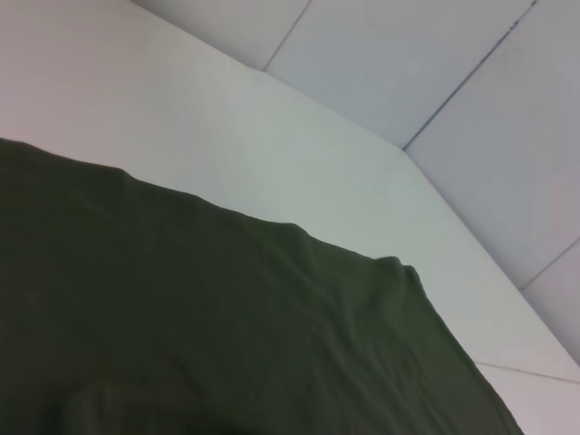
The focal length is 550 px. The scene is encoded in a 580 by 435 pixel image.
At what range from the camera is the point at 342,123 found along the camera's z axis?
39.33 inches

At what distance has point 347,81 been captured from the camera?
983 mm

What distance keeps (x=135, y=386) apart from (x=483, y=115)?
3.085 ft

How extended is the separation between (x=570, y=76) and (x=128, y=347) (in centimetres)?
92.1

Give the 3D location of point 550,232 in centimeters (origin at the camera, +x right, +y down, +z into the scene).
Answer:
(44.5, 1.8, 93.2)

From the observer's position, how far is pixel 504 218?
99.5cm

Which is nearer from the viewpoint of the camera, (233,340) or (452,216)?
(233,340)

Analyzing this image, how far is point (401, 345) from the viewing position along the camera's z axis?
502 millimetres

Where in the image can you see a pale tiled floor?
[435,63]

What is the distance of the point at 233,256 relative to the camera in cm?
44.2

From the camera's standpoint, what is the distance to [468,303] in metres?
0.709

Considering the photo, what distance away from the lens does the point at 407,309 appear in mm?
569

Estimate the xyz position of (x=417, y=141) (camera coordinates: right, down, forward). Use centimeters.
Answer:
(27.8, -16.7, 115.5)

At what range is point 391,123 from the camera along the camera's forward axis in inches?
43.42

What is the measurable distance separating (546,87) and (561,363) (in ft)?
1.607

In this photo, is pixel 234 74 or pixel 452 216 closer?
pixel 234 74

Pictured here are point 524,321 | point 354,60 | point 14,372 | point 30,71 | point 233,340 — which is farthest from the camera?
point 354,60

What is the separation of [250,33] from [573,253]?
621 millimetres
